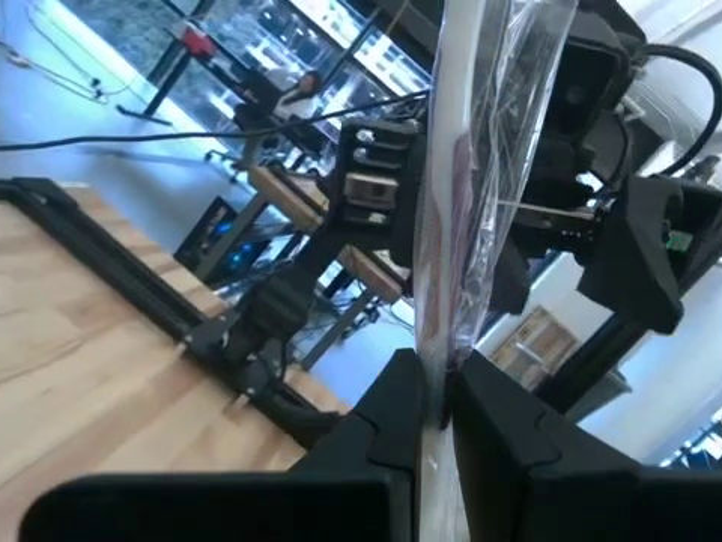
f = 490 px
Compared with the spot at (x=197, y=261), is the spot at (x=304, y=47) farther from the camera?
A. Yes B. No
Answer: A. Yes
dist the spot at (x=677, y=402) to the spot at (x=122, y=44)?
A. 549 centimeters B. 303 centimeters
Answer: A. 549 centimeters
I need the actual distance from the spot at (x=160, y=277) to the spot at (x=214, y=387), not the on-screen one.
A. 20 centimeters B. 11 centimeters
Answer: A. 20 centimeters
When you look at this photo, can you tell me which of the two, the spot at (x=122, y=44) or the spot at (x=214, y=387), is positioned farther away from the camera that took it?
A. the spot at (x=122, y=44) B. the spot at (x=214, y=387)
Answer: A. the spot at (x=122, y=44)
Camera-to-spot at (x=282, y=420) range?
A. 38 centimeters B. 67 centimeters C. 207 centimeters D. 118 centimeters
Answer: B. 67 centimeters
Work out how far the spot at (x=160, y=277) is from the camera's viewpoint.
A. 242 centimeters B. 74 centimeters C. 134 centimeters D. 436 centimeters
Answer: B. 74 centimeters
